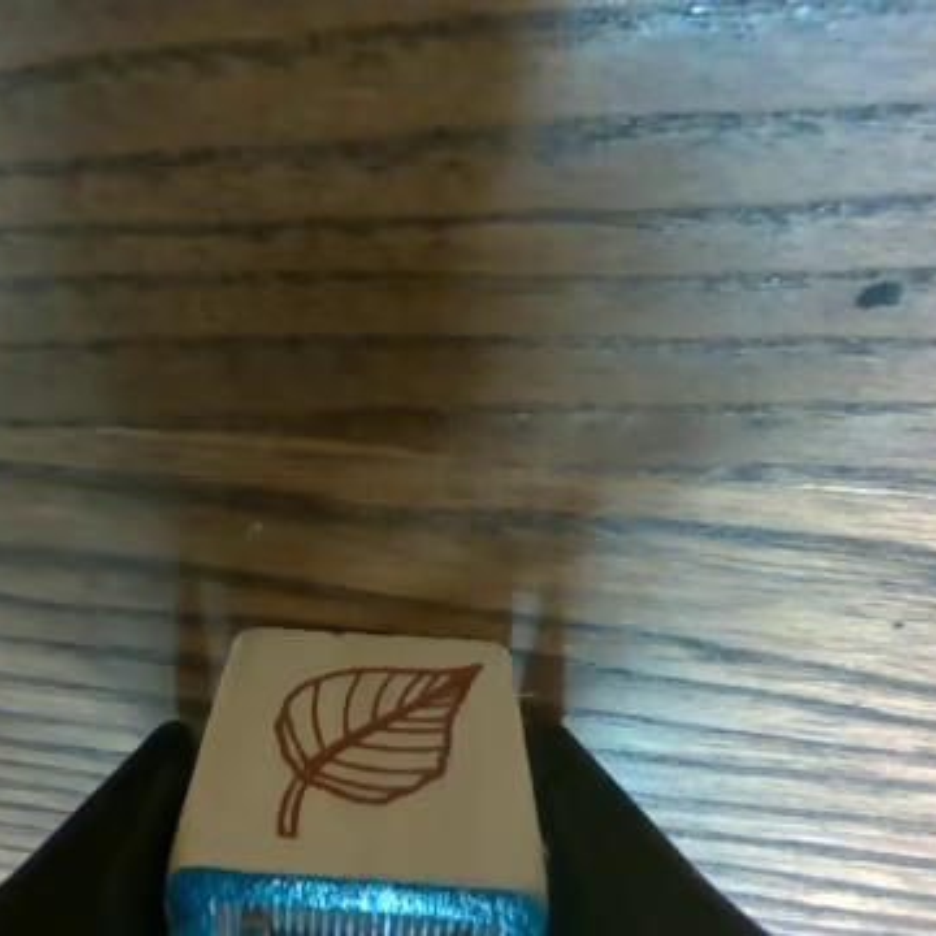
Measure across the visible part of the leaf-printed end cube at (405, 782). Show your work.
Real span ≈ 2.9 cm
Opposite edges: (193, 782), (529, 782)
Apparent span = 529 - 193 = 336 px
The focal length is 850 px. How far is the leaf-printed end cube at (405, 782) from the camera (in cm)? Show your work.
Depth = focal length × real span / apparent span = 850 × 2.9 / 336 = 7.3 cm
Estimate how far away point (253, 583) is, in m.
0.089
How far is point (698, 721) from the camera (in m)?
0.093
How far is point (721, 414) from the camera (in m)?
0.078
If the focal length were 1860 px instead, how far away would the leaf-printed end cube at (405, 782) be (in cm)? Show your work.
Depth = focal length × real span / apparent span = 1860 × 2.9 / 336 = 16.1 cm
